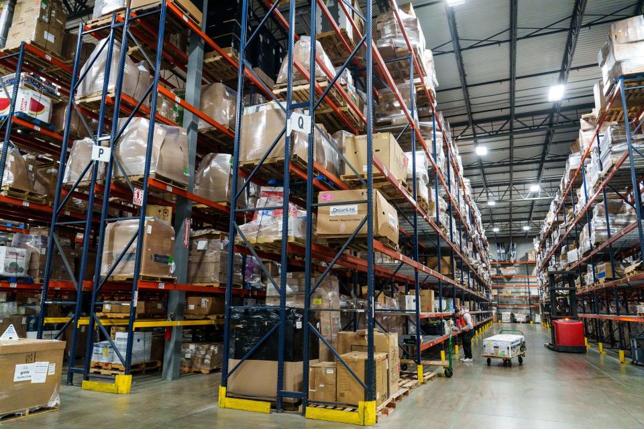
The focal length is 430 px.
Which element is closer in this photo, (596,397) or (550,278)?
(596,397)

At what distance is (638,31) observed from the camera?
8.52 metres

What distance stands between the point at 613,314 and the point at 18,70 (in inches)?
559

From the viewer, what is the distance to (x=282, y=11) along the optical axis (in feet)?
37.4

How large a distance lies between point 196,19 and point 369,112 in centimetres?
419

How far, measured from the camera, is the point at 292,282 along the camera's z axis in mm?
5945

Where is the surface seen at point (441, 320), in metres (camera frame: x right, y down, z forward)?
(2.72, 2.42, 9.72)

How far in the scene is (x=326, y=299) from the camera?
230 inches

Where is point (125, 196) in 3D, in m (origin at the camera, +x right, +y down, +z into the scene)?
(-3.15, -0.30, 6.84)

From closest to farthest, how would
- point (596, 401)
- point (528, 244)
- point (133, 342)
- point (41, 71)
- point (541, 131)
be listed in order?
point (596, 401), point (133, 342), point (41, 71), point (541, 131), point (528, 244)

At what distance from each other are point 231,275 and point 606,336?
16044 millimetres

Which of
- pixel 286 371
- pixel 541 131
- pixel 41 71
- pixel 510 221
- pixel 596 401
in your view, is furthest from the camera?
pixel 510 221

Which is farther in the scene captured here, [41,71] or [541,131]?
[541,131]

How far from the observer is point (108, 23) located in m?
7.06

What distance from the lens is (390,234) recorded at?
5.80m

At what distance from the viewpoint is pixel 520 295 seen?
34.6 meters

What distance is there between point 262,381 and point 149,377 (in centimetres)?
295

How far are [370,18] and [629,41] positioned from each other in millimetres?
6402

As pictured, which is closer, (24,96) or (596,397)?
(596,397)

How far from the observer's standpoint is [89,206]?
619cm

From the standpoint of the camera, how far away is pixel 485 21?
11.9 meters

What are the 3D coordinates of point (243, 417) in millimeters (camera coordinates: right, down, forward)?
(-835, 2156, 4523)

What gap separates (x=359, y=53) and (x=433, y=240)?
5.50m
